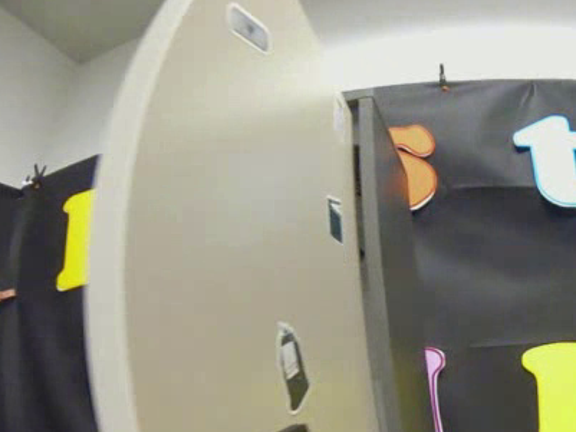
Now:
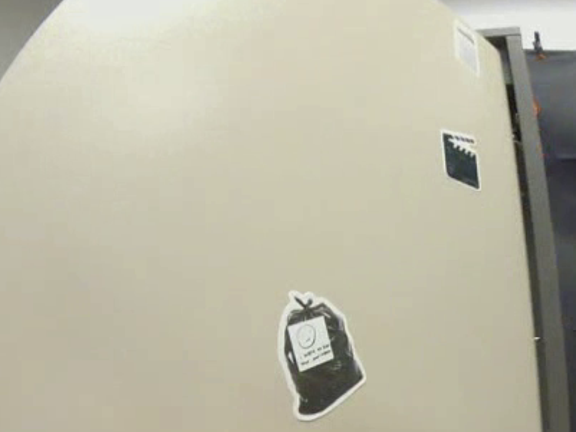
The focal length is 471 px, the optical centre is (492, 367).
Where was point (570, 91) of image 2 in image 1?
[468, 121]
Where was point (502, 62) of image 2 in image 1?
[353, 125]
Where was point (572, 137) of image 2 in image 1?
[466, 167]
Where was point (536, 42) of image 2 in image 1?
[441, 74]
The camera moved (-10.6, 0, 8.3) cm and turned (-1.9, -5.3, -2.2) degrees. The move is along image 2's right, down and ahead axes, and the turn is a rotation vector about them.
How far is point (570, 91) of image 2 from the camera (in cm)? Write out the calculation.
Same point in image 1: (468, 121)
Lens distortion: too large to triangulate
Depth by eye ≈ 80.6 cm
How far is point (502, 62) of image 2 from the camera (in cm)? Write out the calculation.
Same point in image 1: (353, 125)
Lens distortion: too large to triangulate
Depth by eye ≈ 33.8 cm
